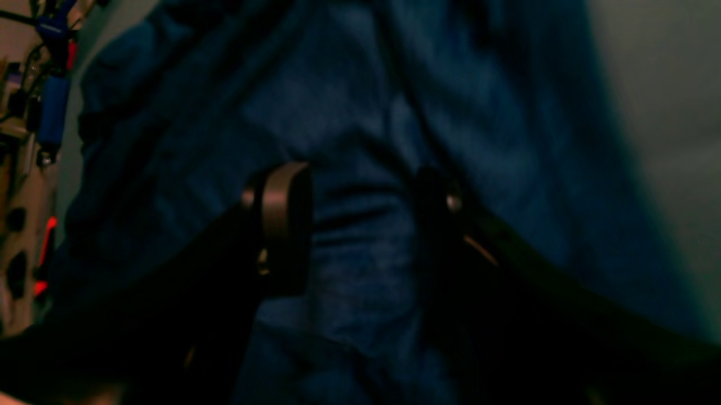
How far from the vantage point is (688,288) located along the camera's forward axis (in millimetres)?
91

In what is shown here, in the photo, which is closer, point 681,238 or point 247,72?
point 681,238

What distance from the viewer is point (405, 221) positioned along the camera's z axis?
14.6 cm

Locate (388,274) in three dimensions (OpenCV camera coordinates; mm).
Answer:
(13, 34, 146)

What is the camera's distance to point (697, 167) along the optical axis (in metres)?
0.094

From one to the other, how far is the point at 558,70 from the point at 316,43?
0.445 feet

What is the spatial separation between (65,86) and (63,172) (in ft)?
0.548

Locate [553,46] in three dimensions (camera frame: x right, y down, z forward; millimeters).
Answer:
(75, -61, 119)

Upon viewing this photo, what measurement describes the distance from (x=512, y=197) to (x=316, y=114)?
11.9cm

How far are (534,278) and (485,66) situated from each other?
0.102 m

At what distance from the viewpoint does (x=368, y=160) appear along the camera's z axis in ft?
0.520

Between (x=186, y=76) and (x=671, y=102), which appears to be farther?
(x=186, y=76)

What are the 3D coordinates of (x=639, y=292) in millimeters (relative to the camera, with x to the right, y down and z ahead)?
(88, 29, 97)

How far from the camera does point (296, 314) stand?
6.68 inches

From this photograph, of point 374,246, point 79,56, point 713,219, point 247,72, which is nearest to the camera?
point 713,219

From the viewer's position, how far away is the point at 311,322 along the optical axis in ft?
0.540

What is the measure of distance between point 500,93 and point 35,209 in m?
0.803

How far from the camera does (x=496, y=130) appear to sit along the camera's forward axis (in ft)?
0.413

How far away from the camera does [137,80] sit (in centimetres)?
31.3

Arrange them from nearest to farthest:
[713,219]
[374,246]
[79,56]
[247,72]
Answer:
[713,219]
[374,246]
[247,72]
[79,56]

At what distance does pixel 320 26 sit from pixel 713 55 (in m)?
0.176

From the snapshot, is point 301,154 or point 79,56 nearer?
point 301,154

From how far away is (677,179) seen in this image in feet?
0.314
